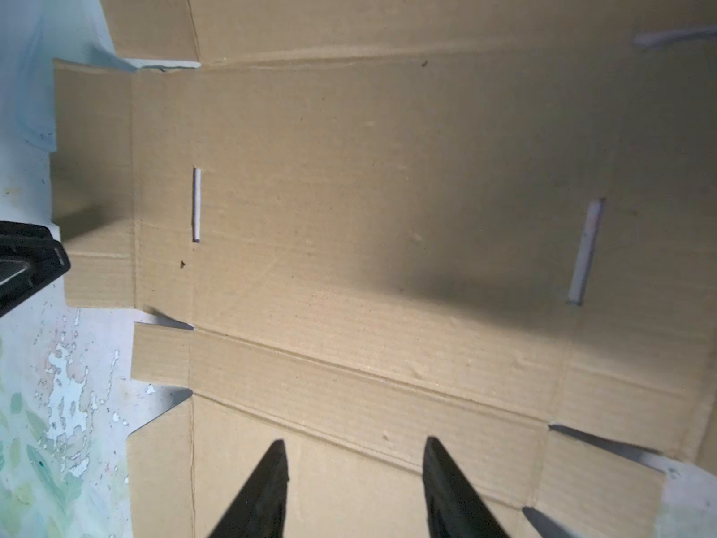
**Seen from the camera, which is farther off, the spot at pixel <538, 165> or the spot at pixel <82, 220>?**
It's the spot at pixel <82, 220>.

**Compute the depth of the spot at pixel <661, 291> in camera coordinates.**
Maybe 11.8 cm.

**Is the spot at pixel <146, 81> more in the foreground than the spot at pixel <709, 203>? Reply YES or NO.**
NO.

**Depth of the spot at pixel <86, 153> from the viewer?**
Depth: 20.1 cm.

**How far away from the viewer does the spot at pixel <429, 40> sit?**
13.5 cm.

